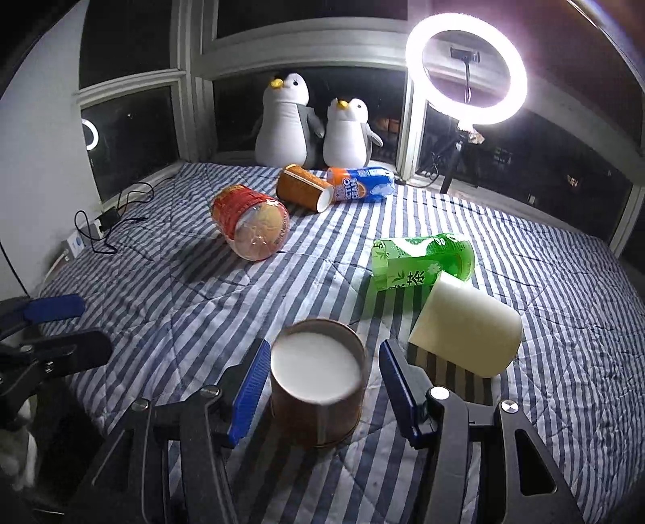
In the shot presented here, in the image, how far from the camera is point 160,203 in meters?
0.493

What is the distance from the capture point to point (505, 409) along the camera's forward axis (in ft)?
0.195

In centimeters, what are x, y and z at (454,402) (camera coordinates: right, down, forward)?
(4.4, 4.1, 6.8)

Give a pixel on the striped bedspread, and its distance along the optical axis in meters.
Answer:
(201, 290), 0.286 meters

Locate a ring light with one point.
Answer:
(465, 70)

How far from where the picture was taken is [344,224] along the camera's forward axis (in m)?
0.405

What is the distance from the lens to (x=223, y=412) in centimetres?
7.2

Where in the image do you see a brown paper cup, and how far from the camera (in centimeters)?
(317,387), 11.9 centimeters

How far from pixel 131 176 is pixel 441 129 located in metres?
0.958

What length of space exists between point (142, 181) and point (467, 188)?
3.346 feet

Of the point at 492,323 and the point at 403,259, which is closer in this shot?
the point at 492,323

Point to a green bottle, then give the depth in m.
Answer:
[421,262], 0.259 m

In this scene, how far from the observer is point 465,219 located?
0.451m

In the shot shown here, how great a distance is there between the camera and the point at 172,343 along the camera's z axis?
0.741 ft

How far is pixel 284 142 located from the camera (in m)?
0.576

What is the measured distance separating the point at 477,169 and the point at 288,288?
0.672 m

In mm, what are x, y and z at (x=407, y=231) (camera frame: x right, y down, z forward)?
(142, -83, 402)

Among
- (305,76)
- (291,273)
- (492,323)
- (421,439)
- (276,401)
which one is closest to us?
(421,439)

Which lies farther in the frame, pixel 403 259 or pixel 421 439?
pixel 403 259

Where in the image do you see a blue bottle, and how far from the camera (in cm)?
(358, 187), 44.5 cm

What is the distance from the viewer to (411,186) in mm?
546

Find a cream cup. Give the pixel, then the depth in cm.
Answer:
(465, 329), 18.0 cm

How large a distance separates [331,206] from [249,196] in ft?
0.648
